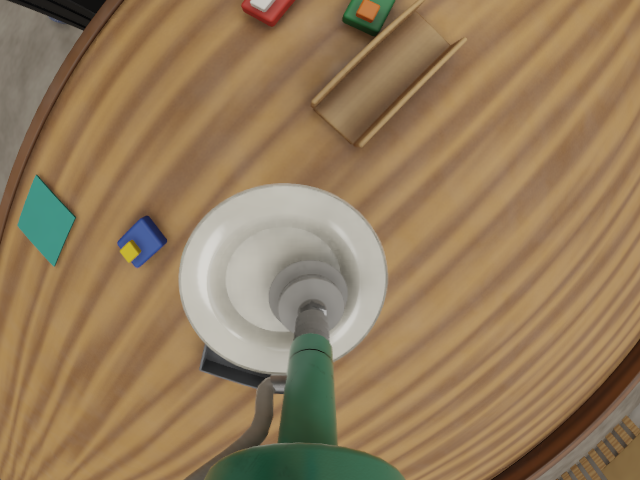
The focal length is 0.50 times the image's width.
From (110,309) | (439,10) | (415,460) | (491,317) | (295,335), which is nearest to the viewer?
(295,335)

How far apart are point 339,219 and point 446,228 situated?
0.223 metres

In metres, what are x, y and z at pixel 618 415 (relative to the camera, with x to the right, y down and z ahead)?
(3.106, 1.826, 1.948)

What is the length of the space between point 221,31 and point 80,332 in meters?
0.444

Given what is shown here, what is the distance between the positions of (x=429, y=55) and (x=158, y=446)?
711 millimetres

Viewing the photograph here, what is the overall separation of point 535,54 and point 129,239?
0.530m

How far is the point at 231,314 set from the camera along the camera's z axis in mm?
185

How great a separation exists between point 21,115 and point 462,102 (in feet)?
5.897

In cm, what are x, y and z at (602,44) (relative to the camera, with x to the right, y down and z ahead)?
(41.5, -28.7, 27.8)

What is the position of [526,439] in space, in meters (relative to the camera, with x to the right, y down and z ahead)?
(0.442, 0.427, 0.496)

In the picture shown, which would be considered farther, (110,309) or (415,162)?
(110,309)

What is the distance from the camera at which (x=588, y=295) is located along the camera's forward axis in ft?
1.293

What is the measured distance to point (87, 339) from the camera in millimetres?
374

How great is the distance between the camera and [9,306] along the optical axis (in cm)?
35.5

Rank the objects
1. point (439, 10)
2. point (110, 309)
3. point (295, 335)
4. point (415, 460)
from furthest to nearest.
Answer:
1. point (415, 460)
2. point (110, 309)
3. point (439, 10)
4. point (295, 335)

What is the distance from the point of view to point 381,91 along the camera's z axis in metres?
0.295

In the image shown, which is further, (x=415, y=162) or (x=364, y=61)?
(x=415, y=162)

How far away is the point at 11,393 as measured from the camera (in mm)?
416

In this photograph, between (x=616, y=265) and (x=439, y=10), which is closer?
(x=439, y=10)

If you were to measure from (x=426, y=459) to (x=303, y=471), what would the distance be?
1.962 feet

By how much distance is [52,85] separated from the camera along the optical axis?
10.41 inches

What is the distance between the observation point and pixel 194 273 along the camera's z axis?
167 mm

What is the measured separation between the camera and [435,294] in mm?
372
